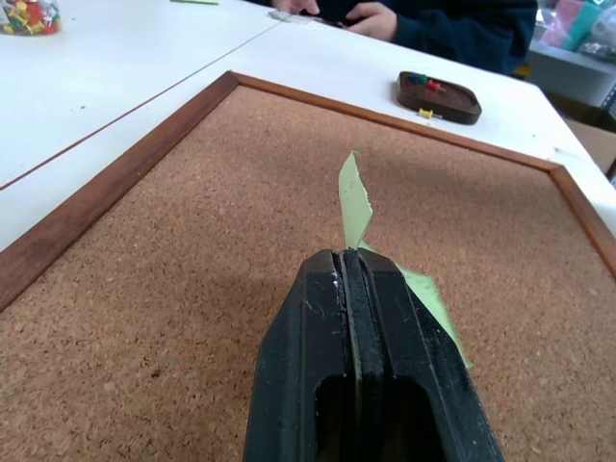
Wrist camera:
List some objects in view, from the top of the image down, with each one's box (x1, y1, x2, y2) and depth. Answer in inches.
dark wooden tray: [397, 71, 481, 124], 15.4 in
cork board: [0, 74, 616, 461], 5.7 in

